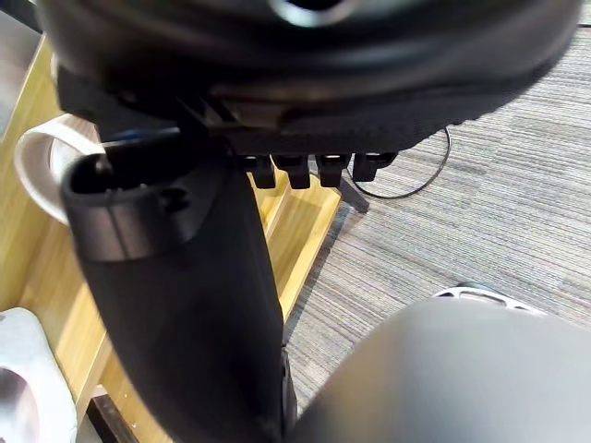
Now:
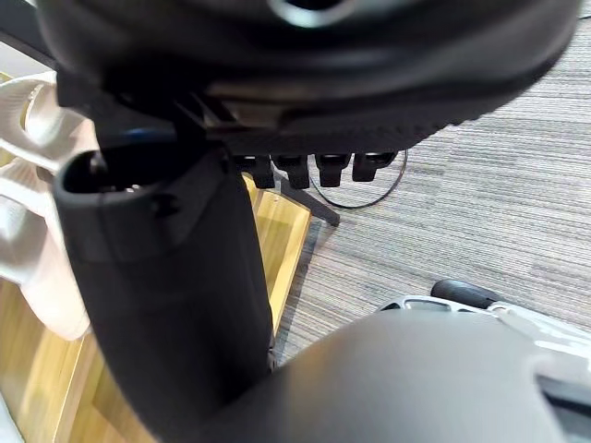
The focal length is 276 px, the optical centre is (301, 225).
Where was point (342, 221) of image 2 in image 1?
[370, 209]
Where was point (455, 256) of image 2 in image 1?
[484, 259]
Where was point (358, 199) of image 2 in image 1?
[390, 190]
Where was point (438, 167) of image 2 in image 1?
[480, 166]
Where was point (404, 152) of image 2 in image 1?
[446, 147]
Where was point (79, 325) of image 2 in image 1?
hidden
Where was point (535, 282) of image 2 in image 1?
[563, 298]
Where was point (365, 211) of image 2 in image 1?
[395, 203]
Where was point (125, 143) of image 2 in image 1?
on the gripper
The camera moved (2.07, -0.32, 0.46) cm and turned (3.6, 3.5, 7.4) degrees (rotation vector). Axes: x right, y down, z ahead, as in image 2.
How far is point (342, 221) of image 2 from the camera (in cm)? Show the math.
Match in image 1: (370, 209)
Lens distortion: small
Corrected for the turn = (370, 209) rotated by (-3.6, -3.5, -7.4) degrees = (351, 219)
Disparity in x = 351 - 342 = 9 px, too small to triangulate
Depth by eye ~ 62.4 cm
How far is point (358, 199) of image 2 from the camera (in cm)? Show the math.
Match in image 1: (390, 190)
Lens distortion: small
Corrected for the turn = (390, 190) rotated by (-3.6, -3.5, -7.4) degrees = (367, 198)
Disparity in x = 367 - 358 = 9 px, too small to triangulate
Depth by eye ~ 61.5 cm
